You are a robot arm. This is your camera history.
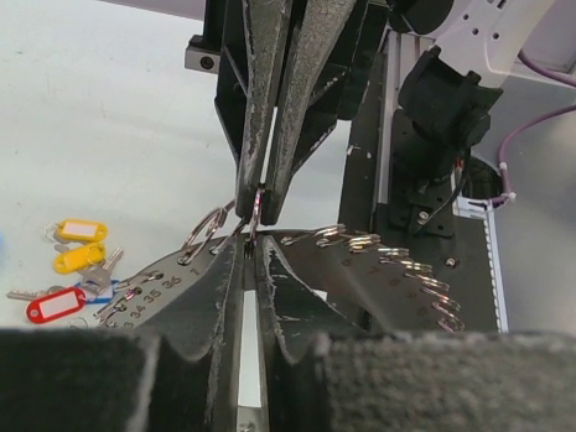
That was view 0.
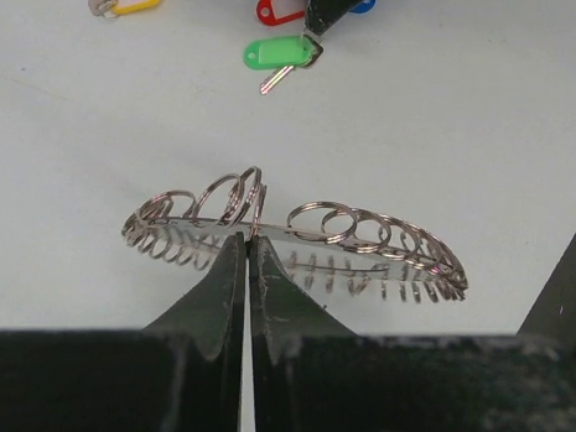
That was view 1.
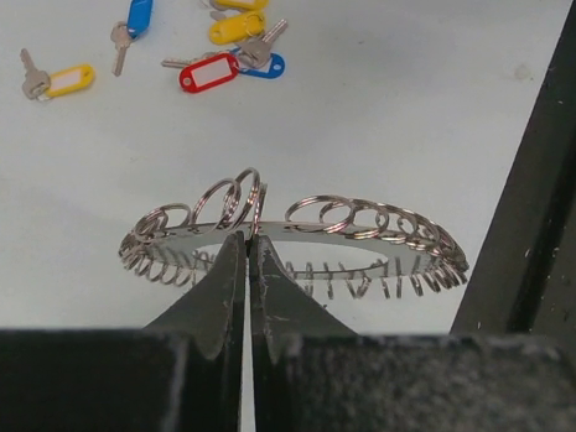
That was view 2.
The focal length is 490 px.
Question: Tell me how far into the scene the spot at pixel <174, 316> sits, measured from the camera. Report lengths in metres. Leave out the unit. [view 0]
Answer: 0.086

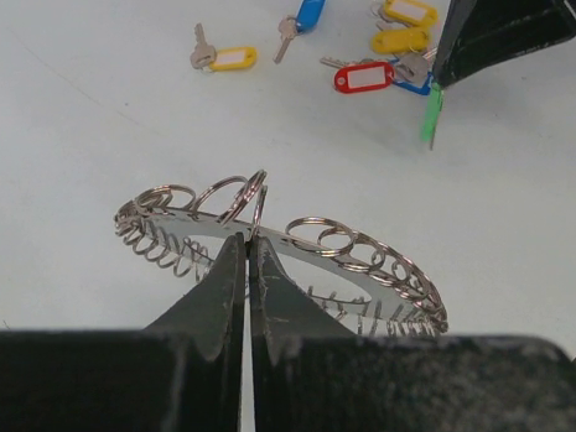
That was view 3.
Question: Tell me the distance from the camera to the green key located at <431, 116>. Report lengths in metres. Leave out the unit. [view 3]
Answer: 0.379

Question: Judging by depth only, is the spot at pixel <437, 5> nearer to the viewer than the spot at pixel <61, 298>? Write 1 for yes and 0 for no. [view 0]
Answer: 1

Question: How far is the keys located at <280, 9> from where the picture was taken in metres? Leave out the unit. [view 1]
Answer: 0.339

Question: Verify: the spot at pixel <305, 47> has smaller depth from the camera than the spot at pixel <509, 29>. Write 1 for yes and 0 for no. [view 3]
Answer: 0

